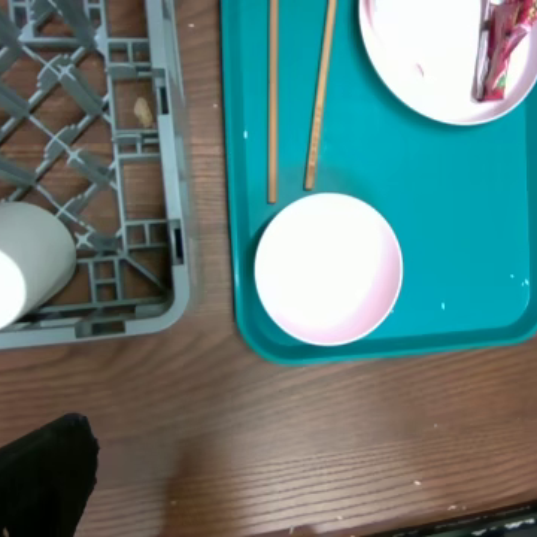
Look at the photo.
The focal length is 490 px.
Input: Forward distance along the tool axis, fingertips to the pink bowl at pixel x=328, y=266, in m? Reply in plain English.
Output: 0.301 meters in the pointing direction.
Input: What is the projected distance from the fingertips to the white cup at pixel x=0, y=266 along the approach direction, in m? Reply in plain English.
Output: Close to 0.174 meters.
Input: By how much, and which way, is the white cup at pixel x=0, y=266 off to the side of the gripper, in m? Reply in plain English.
Output: About 0.185 meters left.
Input: How far to go forward till I'm level with the teal tray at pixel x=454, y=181, in m? Reply in plain English.
Output: It's 0.376 meters.
Input: Does the teal tray sit on the left-hand side of the gripper in this picture? Answer yes or no.
Output: No
